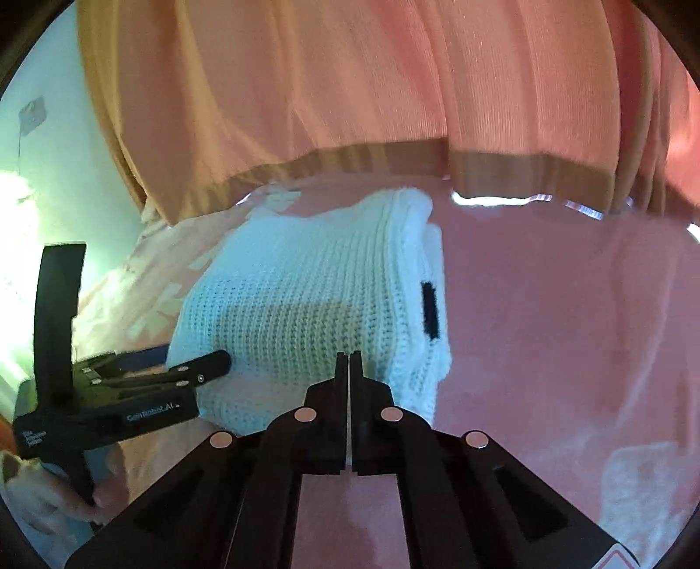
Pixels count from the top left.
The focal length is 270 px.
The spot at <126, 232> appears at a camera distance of 57 centimetres.
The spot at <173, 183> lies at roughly 47 centimetres from the camera.
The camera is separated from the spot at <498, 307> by 20 centimetres.
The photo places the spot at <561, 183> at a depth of 26 centimetres.
